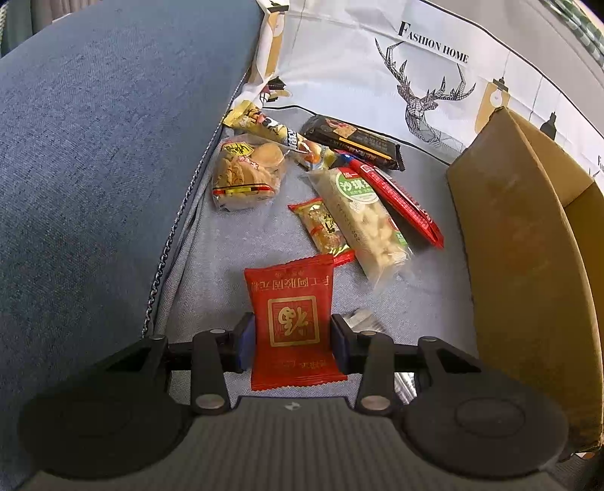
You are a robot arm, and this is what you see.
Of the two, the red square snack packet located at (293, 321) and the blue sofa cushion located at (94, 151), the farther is the red square snack packet.
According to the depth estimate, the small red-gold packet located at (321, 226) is 23cm from the camera.
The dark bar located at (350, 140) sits 28cm from the camera.
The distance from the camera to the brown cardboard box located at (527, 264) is 18cm.
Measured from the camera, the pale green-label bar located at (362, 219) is 23cm away.
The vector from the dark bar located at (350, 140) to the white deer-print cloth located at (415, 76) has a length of 24cm.
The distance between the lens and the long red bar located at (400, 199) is 24cm.
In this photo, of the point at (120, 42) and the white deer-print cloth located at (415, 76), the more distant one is the white deer-print cloth located at (415, 76).
